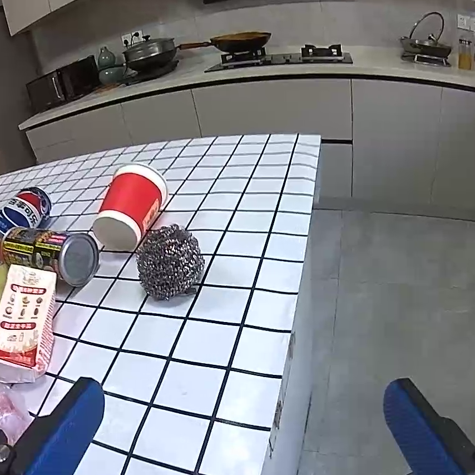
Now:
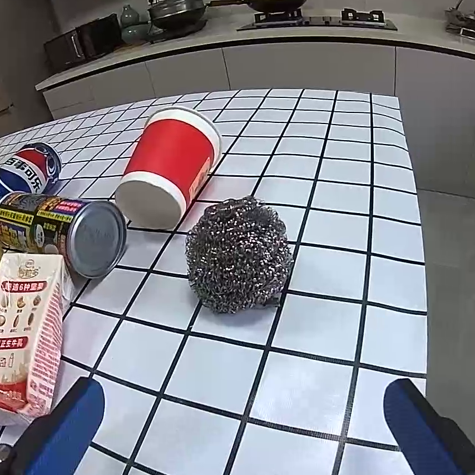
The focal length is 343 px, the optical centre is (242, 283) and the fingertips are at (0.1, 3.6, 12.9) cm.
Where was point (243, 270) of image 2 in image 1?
[168, 269]
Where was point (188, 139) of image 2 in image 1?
[142, 187]
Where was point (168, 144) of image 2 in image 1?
[129, 191]
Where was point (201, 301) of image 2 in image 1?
[147, 293]
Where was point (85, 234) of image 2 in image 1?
[70, 257]
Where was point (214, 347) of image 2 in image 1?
[153, 320]
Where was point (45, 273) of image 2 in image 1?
[44, 283]
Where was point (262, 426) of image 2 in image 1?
[179, 362]
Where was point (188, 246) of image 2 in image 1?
[138, 258]
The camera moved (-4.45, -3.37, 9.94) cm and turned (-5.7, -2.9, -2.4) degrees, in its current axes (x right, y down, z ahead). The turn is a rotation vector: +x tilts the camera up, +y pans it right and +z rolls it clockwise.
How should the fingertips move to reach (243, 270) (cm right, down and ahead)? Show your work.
Match in image 1: (168, 269)
Lens distortion: small
Corrected for the turn = (168, 269) rotated by (5.7, 2.9, 2.4) degrees = (187, 232)
Disparity in x = 187 − 243 = -56 px
Pixels from centre = 187 − 242 = -55 px
Depth = (focal length × move right − pixels from centre × move ahead) / disparity = (343 × (-4.45) − (-55) × 9.94) / (-56) = (-1526.35 − (-546.7)) / (-56) = -979.65 / (-56) = 17.5 cm
Right of the camera = (x − centre x) × depth / focal length = (243 − 242) × 17.5 / 343 = 0.1 cm
Down from the camera = (y − centre y) × depth / focal length = (270 − 283) × 17.5 / 343 = -0.7 cm
Offset = (right, down, depth) − fingertips = (0.1, -0.7, 17.5) − (0.1, 3.6, 12.9) = (0.0, -4.3, 4.6) cm
Between the fingers? no
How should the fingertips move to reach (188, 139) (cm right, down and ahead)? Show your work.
Match in image 1: (142, 187)
Lens distortion: too large to triangulate
Estimated depth ≈ 23.6 cm
Right of the camera ≈ -4.0 cm
Down from the camera ≈ -10.7 cm
Offset = (right, down, depth) − fingertips = (-4.0, -10.7, 23.6) − (0.1, 3.6, 12.9) = (-4.1, -14.3, 10.7) cm
Between the fingers? no
